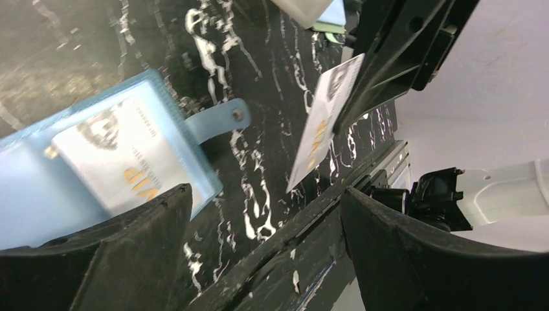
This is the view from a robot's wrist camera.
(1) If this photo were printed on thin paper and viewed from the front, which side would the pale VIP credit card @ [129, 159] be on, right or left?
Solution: left
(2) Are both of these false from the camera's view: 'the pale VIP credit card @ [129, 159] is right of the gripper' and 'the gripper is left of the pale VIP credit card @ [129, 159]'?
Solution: yes
